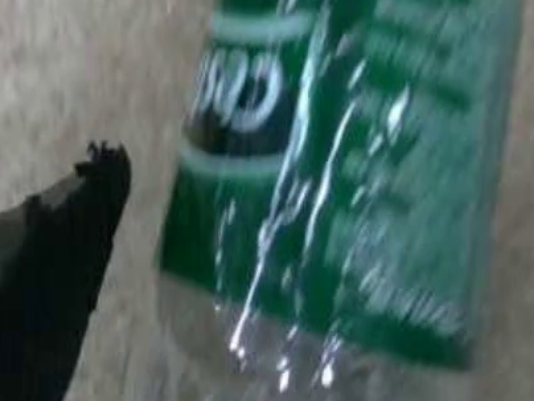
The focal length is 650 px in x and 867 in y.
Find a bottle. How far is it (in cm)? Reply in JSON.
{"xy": [298, 381], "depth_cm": 9.3}
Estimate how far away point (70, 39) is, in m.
0.157
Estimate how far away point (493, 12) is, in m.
0.100
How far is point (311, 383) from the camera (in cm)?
9.3
